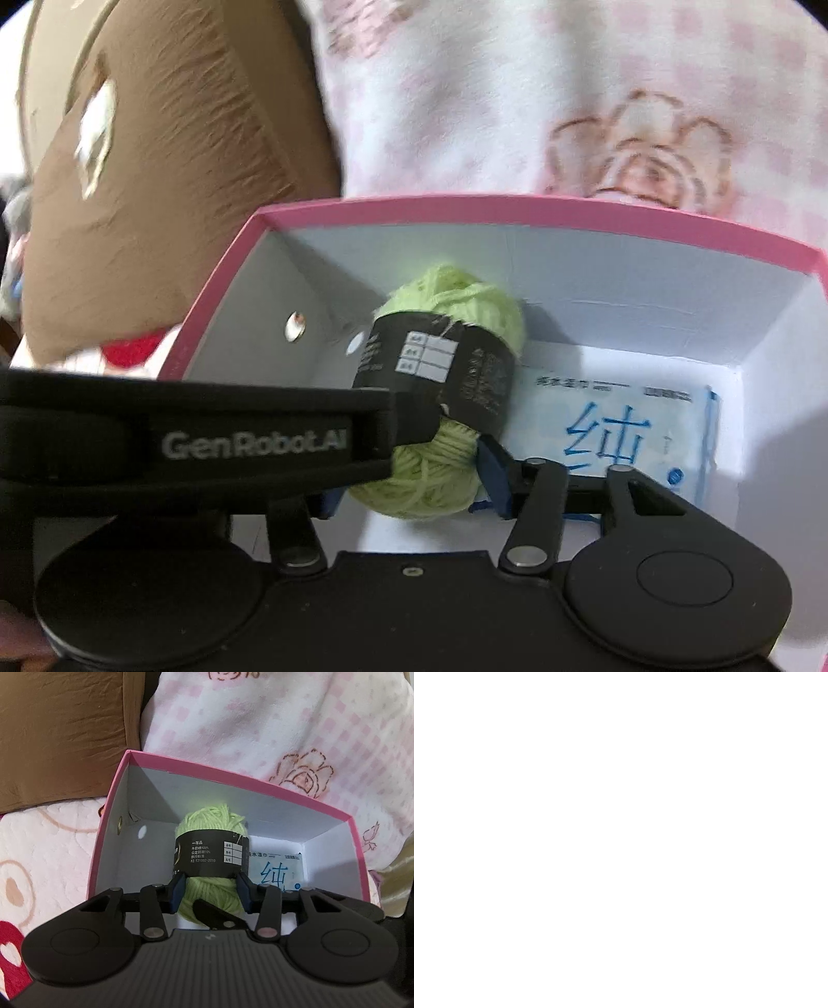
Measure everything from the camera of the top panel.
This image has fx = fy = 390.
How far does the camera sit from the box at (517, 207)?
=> Around 0.141 meters
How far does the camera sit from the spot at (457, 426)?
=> Around 0.148 meters
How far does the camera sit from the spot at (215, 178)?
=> Around 0.221 meters
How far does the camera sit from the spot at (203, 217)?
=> Around 0.240 meters
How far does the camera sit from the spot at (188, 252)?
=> Around 0.262 meters
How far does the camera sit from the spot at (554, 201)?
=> Around 0.132 meters
